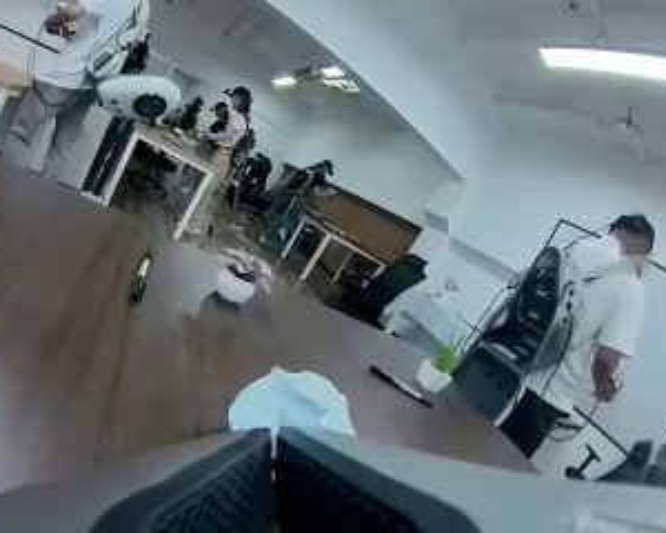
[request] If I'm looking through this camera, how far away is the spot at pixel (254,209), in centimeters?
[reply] 521.5 centimeters from the camera.
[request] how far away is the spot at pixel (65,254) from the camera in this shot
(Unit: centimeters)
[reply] About 30.8 centimeters.
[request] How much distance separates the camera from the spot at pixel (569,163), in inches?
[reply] Roughly 118.3 inches.
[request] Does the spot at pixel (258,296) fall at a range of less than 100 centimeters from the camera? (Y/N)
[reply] Y
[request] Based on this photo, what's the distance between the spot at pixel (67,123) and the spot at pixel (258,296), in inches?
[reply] ~66.9 inches
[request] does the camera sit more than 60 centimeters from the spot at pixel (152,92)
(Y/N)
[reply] Y
